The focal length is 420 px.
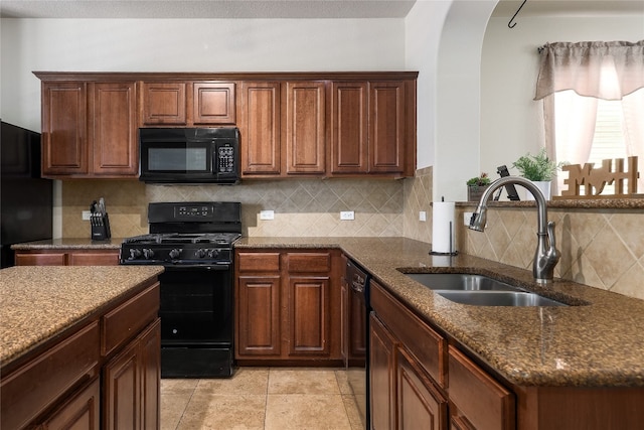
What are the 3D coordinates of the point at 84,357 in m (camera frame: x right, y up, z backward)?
(-0.65, -0.39, -1.15)

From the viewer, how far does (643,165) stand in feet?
11.8

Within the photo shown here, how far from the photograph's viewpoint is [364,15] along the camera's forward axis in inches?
141

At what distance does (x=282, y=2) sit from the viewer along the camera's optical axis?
3363mm

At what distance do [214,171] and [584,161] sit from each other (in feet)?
10.1

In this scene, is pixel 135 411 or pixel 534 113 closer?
pixel 135 411

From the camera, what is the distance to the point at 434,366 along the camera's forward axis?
111 cm

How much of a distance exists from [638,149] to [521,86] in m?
1.10

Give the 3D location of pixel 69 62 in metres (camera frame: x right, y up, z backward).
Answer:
(-2.15, 1.30, -3.60)

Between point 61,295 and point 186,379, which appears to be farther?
point 186,379

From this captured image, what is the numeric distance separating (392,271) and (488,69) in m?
2.61

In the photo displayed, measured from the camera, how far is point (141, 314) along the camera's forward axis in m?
1.59

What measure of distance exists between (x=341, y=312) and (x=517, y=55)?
2.63m

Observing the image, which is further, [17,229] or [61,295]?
[17,229]

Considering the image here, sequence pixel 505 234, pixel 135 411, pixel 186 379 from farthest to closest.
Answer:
pixel 186 379 > pixel 505 234 > pixel 135 411

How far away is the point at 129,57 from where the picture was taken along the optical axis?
362 centimetres

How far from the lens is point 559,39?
3607 millimetres

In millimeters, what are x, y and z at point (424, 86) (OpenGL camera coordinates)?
(749, 945, -3090)

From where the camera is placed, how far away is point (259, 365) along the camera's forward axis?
308 cm

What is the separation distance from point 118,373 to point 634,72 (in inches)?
170

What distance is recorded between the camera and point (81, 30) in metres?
3.60

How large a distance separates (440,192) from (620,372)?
7.28 feet

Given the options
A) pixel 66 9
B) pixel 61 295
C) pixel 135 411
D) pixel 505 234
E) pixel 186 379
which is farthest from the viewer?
pixel 66 9
